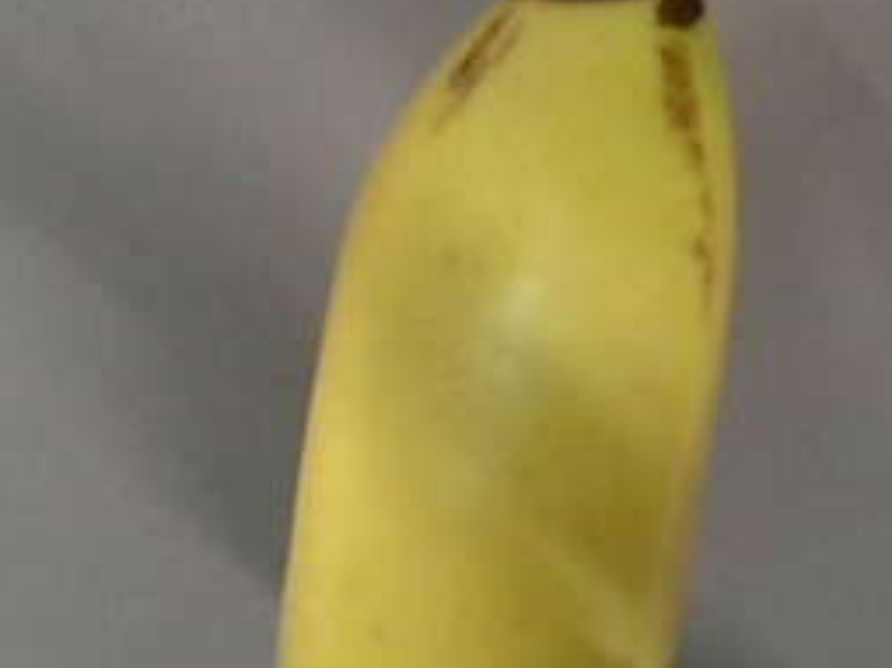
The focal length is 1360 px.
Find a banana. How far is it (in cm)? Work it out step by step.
Pixel: (515, 396)
Edge pixels: (299, 490), (686, 551)
Apparent size = sqrt((686 - 299)^2 + (551 - 490)^2) = 392 px
True size ≈ 3.4 cm
Distance = focal length * true size / apparent size = 1360 * 3.4 / 392 = 11.8 cm
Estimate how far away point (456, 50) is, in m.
0.117
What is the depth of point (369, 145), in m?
0.200
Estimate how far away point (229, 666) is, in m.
0.247
